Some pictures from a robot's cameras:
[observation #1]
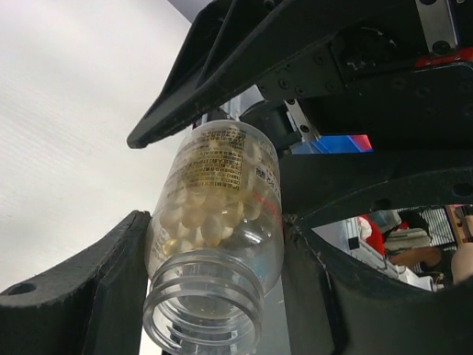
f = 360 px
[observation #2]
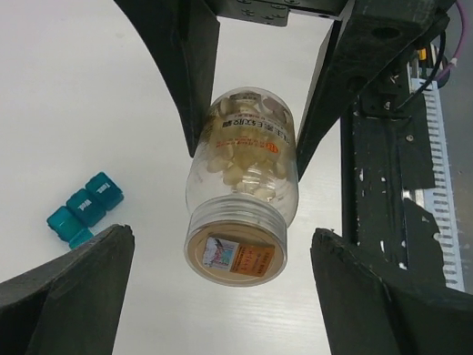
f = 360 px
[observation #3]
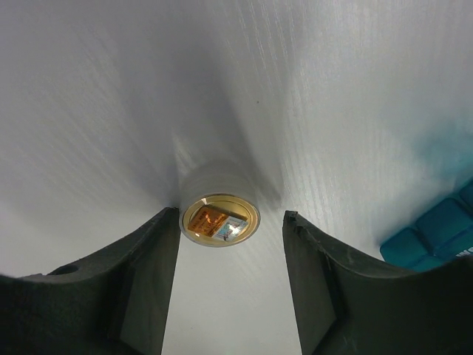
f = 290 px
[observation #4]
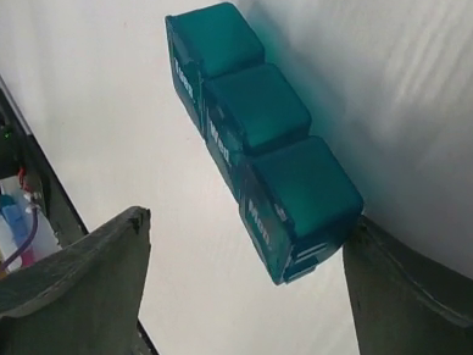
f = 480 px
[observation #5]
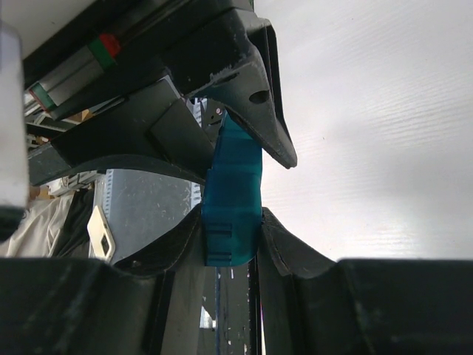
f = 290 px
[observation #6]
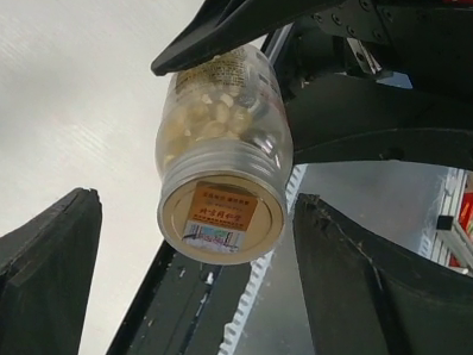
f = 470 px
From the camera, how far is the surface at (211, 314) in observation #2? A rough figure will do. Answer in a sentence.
The depth is 40cm.
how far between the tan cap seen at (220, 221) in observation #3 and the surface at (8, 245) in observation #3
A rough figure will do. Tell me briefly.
roughly 12cm
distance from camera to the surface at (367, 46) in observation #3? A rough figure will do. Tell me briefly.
10cm or so.
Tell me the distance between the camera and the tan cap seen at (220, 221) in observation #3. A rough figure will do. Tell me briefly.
14cm from the camera.
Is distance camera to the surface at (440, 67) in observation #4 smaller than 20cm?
yes
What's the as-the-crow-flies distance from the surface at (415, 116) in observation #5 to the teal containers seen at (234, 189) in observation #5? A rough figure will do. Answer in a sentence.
It's about 23cm.
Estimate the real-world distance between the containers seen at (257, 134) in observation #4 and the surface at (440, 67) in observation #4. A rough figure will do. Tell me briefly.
Close to 5cm.
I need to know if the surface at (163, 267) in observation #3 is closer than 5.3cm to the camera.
no
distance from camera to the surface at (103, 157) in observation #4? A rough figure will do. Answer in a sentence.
It's roughly 36cm from the lens.
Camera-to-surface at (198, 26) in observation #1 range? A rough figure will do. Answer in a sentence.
That's 16cm.
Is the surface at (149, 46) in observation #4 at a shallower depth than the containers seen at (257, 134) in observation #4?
no
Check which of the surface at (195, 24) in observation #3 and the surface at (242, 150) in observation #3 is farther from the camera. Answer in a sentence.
The surface at (242, 150) in observation #3 is more distant.
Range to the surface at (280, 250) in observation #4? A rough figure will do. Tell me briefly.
13cm or so.
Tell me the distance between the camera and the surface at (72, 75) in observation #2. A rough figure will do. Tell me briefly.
Close to 50cm.
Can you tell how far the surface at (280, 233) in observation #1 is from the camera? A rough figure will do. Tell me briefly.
Estimated at 13cm.
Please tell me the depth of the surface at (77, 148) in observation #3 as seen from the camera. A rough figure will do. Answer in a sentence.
I'd say 12cm.
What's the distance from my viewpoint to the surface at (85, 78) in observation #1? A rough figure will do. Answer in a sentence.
The surface at (85, 78) in observation #1 sits about 43cm away.
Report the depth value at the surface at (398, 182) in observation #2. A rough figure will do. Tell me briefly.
Estimated at 47cm.
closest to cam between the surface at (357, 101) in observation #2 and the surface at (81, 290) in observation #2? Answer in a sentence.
It looks like the surface at (81, 290) in observation #2 is nearer.
